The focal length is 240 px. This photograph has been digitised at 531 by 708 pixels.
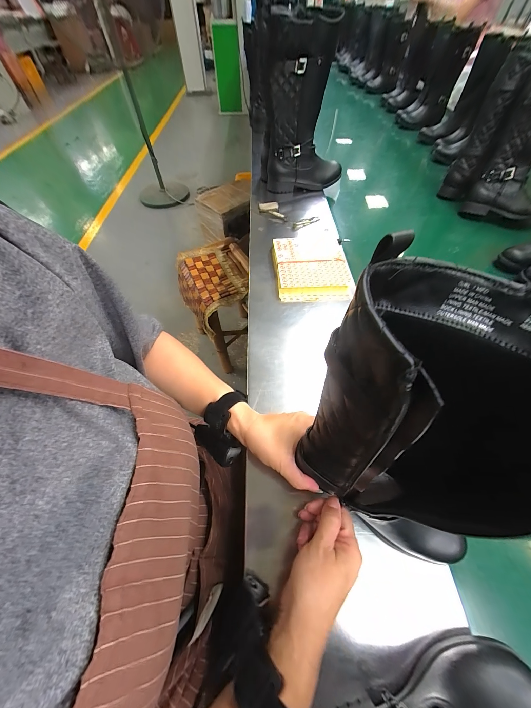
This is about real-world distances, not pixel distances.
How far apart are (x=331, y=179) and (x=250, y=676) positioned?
1064 millimetres

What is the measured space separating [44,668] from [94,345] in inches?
7.41

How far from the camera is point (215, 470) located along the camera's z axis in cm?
38.0

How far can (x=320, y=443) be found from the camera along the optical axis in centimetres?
23.3

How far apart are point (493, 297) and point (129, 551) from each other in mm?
272

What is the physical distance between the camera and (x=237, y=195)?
1283mm

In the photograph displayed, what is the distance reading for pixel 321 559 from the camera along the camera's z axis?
0.228 m

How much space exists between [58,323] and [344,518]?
0.321 meters

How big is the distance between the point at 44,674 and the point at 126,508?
0.071 m

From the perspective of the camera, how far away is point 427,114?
4.294ft

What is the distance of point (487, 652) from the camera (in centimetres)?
23.2

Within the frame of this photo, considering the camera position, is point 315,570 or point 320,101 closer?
point 315,570

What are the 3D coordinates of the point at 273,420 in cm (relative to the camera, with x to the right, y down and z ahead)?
(1.0, 8.4, 30.3)

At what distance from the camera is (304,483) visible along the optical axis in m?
0.287

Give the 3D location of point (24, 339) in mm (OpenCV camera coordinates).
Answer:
(-151, -9, 153)

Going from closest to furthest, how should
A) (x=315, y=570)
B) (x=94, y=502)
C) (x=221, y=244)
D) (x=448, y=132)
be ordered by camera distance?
(x=94, y=502) < (x=315, y=570) < (x=221, y=244) < (x=448, y=132)

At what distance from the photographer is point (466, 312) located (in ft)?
0.466

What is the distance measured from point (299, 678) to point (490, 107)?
4.187 ft

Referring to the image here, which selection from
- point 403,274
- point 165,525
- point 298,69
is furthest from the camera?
point 298,69

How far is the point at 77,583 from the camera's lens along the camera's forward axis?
0.469 feet

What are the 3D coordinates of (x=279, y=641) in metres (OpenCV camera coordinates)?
(0.012, 0.245, 0.207)

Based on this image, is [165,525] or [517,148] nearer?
[165,525]

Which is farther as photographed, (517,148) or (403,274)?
(517,148)
